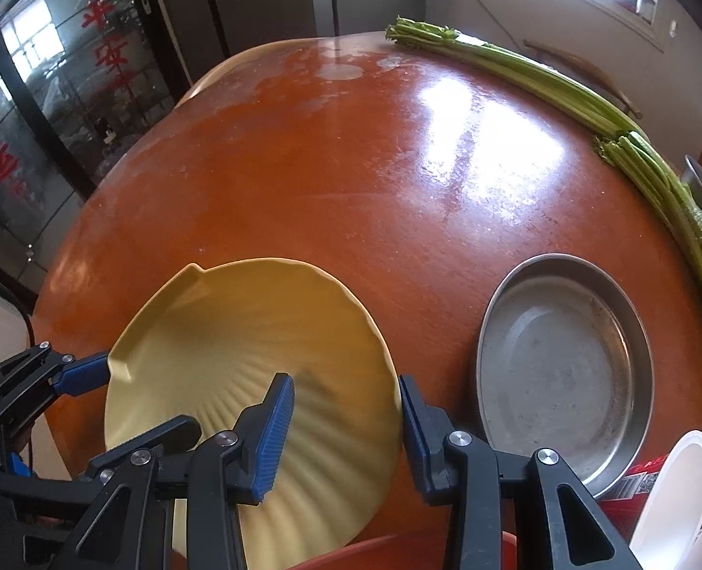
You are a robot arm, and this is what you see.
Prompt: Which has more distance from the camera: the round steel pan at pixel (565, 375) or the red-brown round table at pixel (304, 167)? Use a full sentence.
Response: Of the pair the red-brown round table at pixel (304, 167) and the round steel pan at pixel (565, 375), the one farther out is the red-brown round table.

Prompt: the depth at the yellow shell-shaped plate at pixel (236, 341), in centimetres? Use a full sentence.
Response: Measured from the camera, the yellow shell-shaped plate at pixel (236, 341) is 14.1 cm away.

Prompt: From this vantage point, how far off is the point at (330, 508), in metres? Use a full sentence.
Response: The point at (330, 508) appears at a camera distance of 0.095 m.

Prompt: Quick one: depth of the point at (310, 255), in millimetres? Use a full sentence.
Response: The range from the camera to the point at (310, 255) is 174 mm.

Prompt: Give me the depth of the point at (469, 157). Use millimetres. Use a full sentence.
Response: In camera coordinates, the point at (469, 157) has a depth of 215 mm.

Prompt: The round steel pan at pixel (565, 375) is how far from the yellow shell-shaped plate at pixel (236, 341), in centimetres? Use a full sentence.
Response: distance from the yellow shell-shaped plate at pixel (236, 341) to the round steel pan at pixel (565, 375) is roughly 18.1 cm

